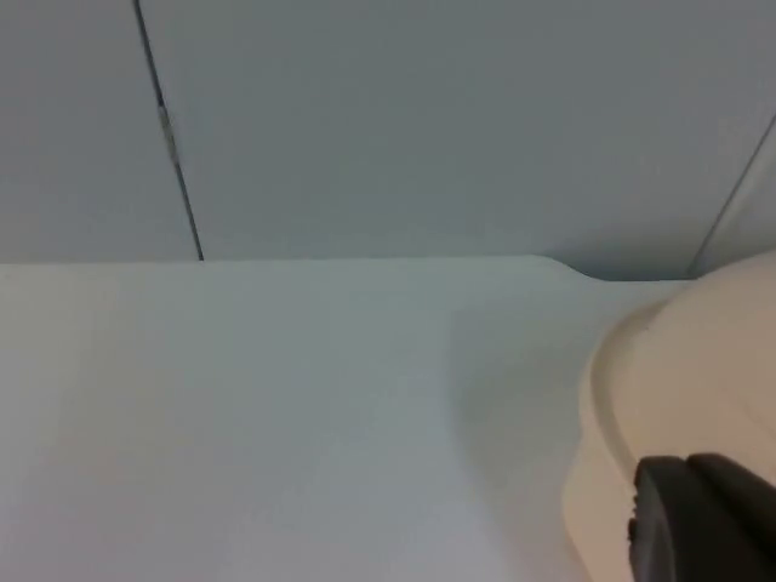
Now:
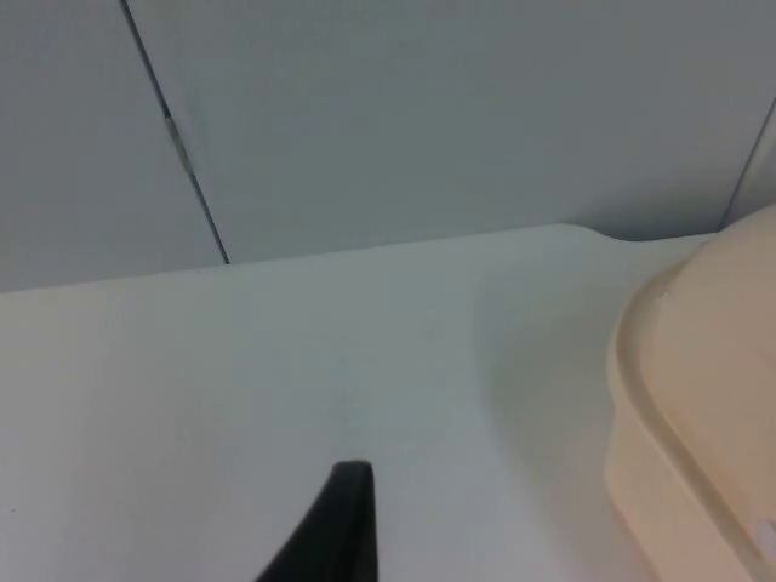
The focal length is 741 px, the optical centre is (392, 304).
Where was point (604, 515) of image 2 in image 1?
[557, 545]
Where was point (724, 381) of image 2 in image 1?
[695, 418]
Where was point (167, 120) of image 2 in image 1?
[160, 109]
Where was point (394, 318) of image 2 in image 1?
[365, 330]
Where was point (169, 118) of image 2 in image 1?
[162, 107]
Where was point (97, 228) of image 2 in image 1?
[72, 208]
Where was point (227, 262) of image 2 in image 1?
[201, 257]
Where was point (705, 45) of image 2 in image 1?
[693, 97]
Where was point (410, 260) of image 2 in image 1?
[386, 274]
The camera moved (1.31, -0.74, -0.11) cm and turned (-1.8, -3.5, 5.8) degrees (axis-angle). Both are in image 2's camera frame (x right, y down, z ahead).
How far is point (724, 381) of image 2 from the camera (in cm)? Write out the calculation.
Match in image 1: (695, 418)
Lens distortion: small
Without the rotation = (695, 418) rotated by (1.8, 3.5, -5.8) degrees = (757, 363)
Shift in x = 757 - 724 = 33 px
Pixels from centre = 757 - 392 = 365 px
Depth = (focal length × move right - pixels from centre × move ahead) / shift = (741 × 1.31 - 365 × (-0.11)) / 33 = (970.71 - (-40.15)) / 33 = 1010.86 / 33 = 30.6 cm
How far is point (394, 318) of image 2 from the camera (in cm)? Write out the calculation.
Match in image 1: (365, 330)
Lens distortion: small
Without the rotation = (365, 330) rotated by (1.8, 3.5, -5.8) degrees = (412, 307)
Shift in x = 412 - 394 = 18 px
Pixels from centre = 412 - 392 = 20 px
Depth = (focal length × move right - pixels from centre × move ahead) / shift = (741 × 1.31 - 20 × (-0.11)) / 18 = (970.71 - (-2.2)) / 18 = 972.91 / 18 = 54.1 cm
